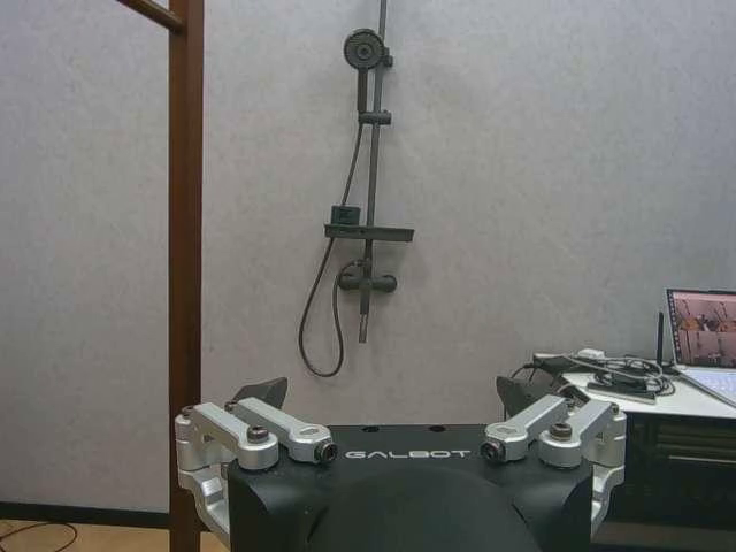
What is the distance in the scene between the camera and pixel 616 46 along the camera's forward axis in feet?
4.628

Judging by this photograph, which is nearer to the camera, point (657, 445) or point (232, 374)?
point (657, 445)

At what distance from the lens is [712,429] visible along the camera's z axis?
1.022m

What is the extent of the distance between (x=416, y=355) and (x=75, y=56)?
1492 millimetres

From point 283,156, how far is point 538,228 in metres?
0.863

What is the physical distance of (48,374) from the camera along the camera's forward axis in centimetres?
156.9

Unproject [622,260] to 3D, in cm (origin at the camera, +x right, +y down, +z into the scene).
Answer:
(82.4, -7.0, 147.4)

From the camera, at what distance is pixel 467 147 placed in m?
1.455

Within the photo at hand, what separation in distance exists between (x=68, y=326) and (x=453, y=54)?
157.7 cm

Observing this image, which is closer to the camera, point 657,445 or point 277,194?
point 657,445

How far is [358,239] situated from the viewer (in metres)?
1.478

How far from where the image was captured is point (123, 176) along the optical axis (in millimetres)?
1496

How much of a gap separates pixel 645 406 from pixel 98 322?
1.654 metres

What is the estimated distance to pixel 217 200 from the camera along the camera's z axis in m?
1.494

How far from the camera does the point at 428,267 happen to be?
149.5 centimetres

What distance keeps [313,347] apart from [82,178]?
958 millimetres

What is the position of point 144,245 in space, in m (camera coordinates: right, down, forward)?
(-0.761, -0.122, 1.515)

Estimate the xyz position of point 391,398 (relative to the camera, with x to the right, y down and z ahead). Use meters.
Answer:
(0.071, 0.397, 1.540)

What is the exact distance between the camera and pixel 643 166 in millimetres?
1443

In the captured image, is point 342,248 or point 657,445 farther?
point 342,248

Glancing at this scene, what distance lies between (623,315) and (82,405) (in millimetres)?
1880
